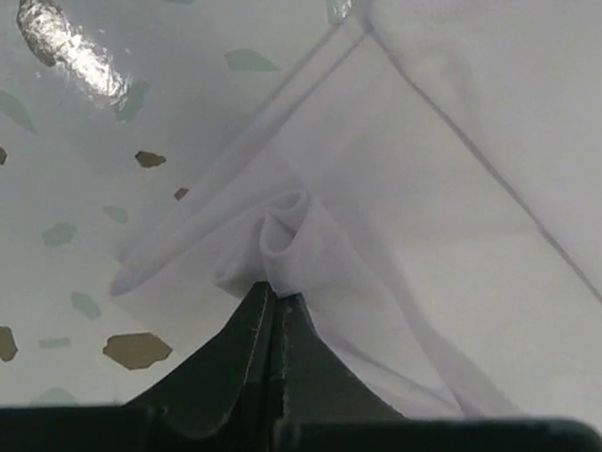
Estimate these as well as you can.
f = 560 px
Q1. Quick one: depth of the point at (182, 184)?
A1. Roughly 17.4 cm.

Q2. Is the point at (23, 100) out past 12 cm from the camera? Reply YES or NO.
A2. YES.

Q3. I want to know how far the point at (202, 204) is from the camera.
A3. Roughly 17.6 cm.

Q4. need distance the point at (182, 184) to the point at (25, 290)
A4. Roughly 6.4 cm.

Q5. Estimate the camera's range to the point at (165, 303).
A5. Roughly 18.9 cm.

Q6. Where along the depth axis is the point at (64, 129), counting from the camera?
A6. Roughly 16.5 cm.

Q7. From where this photo was taken, how far away is the point at (272, 159)?
A7. Roughly 17.2 cm.

